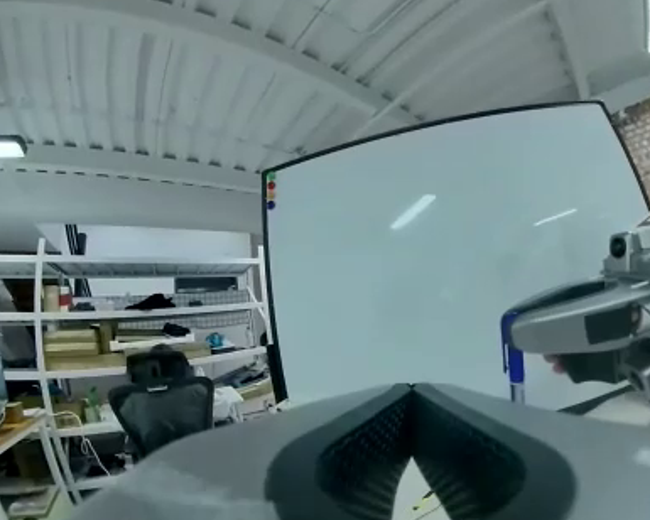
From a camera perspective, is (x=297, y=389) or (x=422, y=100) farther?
(x=422, y=100)

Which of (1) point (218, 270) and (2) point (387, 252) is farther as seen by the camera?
(1) point (218, 270)

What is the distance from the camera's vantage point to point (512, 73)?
55.25 inches

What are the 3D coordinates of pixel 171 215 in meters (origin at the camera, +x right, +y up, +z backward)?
(-1.723, 0.474, -2.796)

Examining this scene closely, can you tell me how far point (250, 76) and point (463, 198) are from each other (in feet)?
5.815

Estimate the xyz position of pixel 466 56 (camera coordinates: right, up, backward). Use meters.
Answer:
(0.932, 1.523, -1.354)

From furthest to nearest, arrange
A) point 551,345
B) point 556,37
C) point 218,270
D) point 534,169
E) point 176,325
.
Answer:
point 218,270 > point 176,325 > point 556,37 > point 534,169 > point 551,345

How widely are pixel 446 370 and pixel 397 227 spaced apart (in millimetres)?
390

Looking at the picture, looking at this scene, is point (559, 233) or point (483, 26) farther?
point (483, 26)

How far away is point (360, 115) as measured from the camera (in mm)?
2030

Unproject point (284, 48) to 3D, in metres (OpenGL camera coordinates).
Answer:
(-0.336, 1.313, -1.378)

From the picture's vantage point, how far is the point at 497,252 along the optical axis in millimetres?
524

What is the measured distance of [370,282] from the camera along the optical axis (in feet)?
2.165

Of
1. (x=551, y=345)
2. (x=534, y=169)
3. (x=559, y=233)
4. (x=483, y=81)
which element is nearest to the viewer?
(x=551, y=345)

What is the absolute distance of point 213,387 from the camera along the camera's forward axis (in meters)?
1.225

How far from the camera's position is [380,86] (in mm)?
1743

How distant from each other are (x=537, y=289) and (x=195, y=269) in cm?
268.7

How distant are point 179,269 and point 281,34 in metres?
2.093

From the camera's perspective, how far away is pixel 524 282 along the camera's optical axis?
0.485 meters

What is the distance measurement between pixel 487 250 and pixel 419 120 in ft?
6.813

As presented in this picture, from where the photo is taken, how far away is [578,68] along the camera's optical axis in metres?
0.999

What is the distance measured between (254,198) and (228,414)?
2472 millimetres

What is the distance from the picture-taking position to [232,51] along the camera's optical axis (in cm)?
124.6
